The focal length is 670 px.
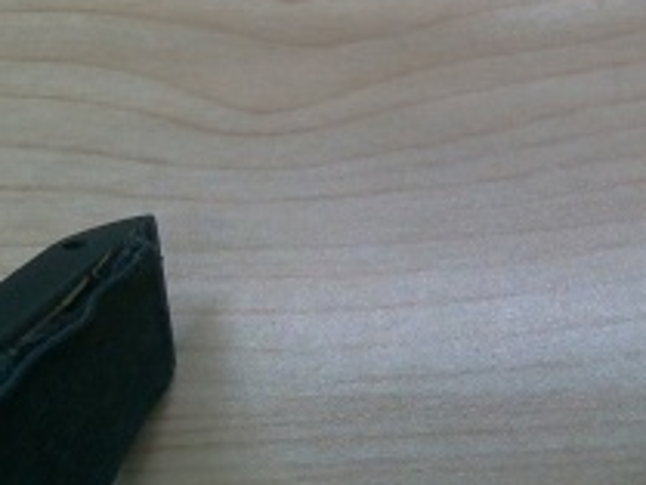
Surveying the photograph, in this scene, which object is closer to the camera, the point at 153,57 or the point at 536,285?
the point at 536,285

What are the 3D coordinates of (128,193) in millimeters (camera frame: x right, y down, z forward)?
(-40, -10, 147)

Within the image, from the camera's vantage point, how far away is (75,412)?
0.077 m

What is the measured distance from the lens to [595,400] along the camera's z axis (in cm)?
11.5

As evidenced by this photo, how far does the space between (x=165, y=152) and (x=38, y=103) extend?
0.111ft

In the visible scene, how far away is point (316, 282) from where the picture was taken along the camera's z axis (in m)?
0.132

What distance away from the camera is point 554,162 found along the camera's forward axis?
136mm

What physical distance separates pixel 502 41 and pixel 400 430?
0.300ft

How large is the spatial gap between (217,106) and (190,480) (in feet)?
0.258

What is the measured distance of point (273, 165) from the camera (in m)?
0.145

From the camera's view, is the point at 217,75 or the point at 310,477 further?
the point at 217,75

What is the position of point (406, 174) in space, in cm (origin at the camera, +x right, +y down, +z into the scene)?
(1.8, -1.4, 14.0)

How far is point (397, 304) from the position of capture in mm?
128

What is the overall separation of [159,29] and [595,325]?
0.120 meters

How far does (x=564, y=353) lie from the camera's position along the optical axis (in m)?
0.119

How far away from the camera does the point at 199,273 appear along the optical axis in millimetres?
137

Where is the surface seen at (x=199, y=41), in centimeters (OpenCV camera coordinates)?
(-2.8, -4.7, 16.3)

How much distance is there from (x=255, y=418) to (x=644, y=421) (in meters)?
0.069

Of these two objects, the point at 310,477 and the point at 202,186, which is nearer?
the point at 310,477

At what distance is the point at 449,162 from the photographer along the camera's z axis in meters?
0.139

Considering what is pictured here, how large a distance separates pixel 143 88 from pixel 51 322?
0.315 ft
